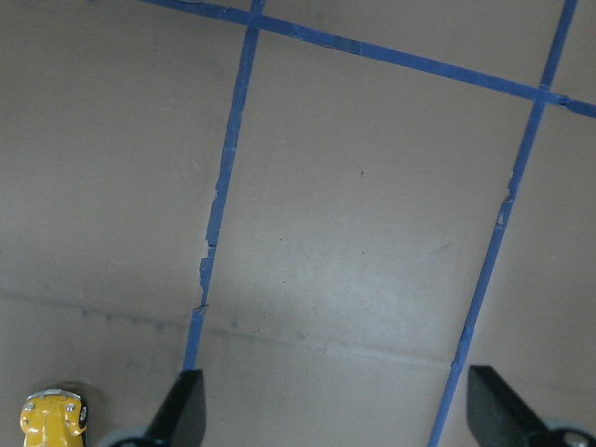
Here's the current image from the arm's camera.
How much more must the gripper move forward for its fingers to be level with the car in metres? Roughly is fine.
0.18
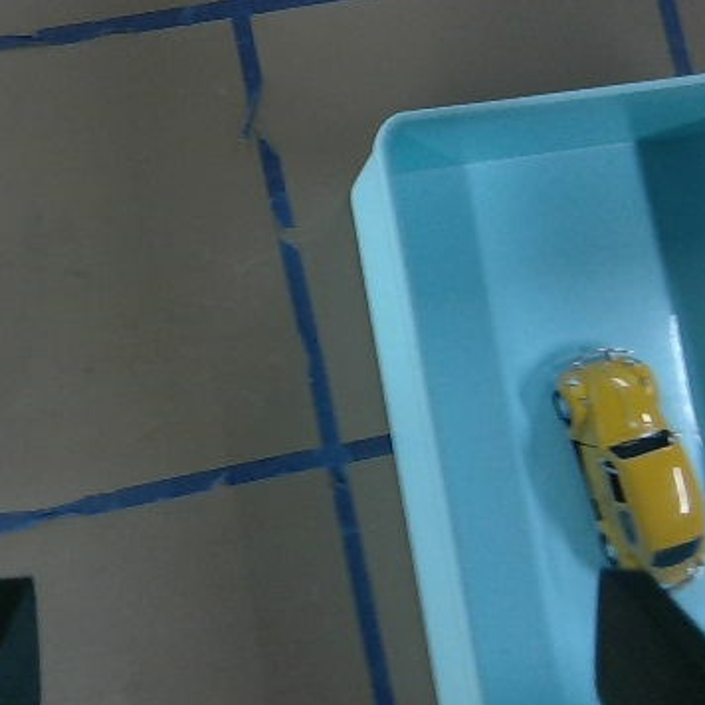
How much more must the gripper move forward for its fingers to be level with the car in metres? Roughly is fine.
0.27
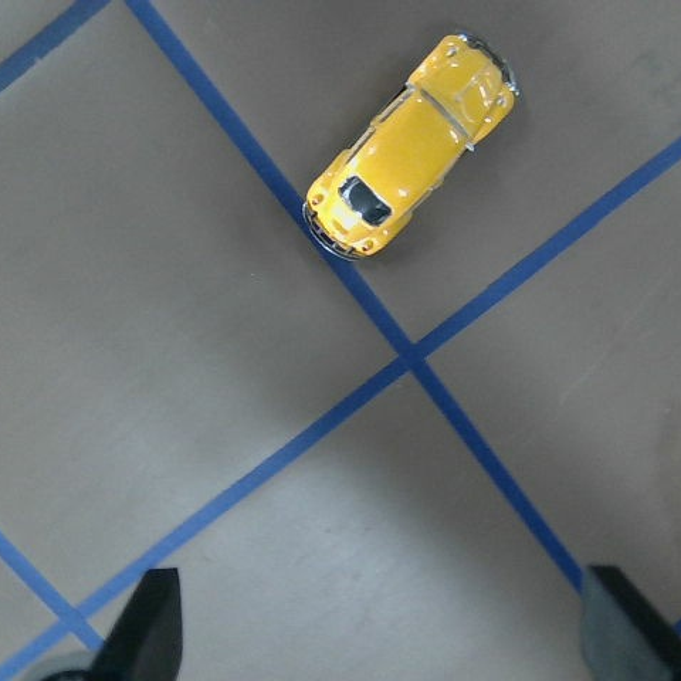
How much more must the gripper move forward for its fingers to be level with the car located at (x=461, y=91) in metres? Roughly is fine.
0.16
